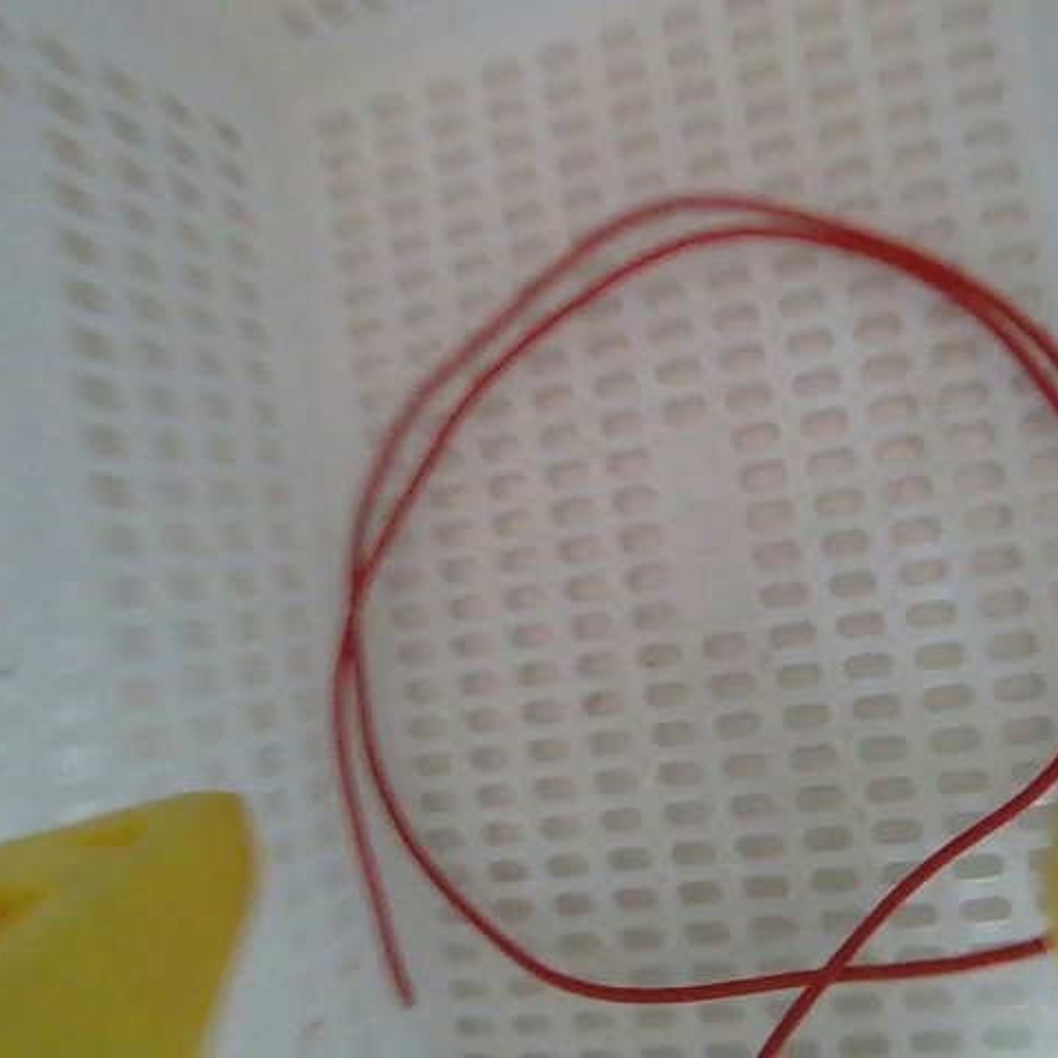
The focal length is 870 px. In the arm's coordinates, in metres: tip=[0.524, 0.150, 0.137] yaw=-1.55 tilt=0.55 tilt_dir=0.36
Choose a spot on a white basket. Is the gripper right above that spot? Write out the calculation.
White basket: at (746, 600)
Spot straight below the gripper: (740, 694)
Gap right in the image ≈ 0.001 m
Gap up in the image ≈ 0.022 m
Image right, in the arm's axes = (cos(yaw), sin(yaw)) = (cos(-1.55), sin(-1.55)) = (0.021, -1.000)
Image up, in the arm's axes = (-sin(yaw), cos(yaw)) = (1.000, 0.021)
Move = gap right * image right + gap up * image up = 0.001 * (0.021, -1.000) + 0.022 * (1.000, 0.021) = (0.022, -0.001) m
New position = tip + move = (0.524, 0.150) + (0.022, -0.001) = (0.546, 0.149) m
Length of the move = sqrt(0.022^2 + (-0.001)^2) = 0.022 m
Lined up (within 0.02 m)? 0.022 >= 0.02, so no
